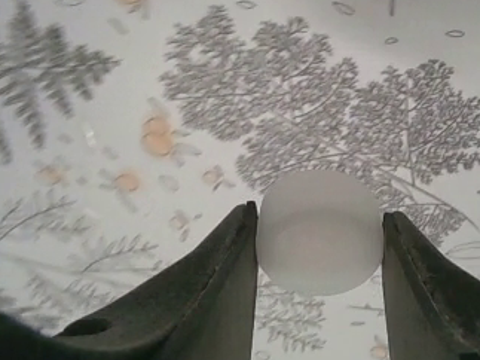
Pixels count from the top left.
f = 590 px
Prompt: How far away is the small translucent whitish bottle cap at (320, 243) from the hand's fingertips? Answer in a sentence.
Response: Measured at the fingertips, my distance to the small translucent whitish bottle cap at (320, 243) is 13 mm.

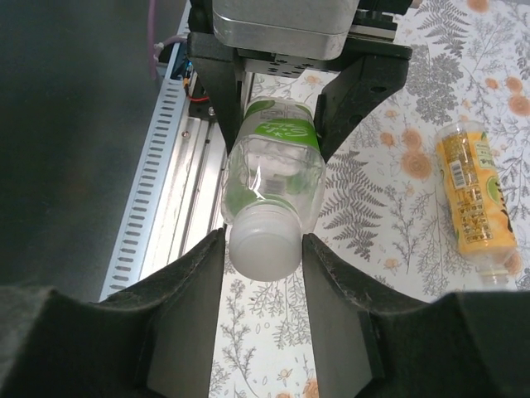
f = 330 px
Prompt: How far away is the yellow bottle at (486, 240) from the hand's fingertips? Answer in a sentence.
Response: Measured at the fingertips, my distance to the yellow bottle at (486, 240) is 353 mm.

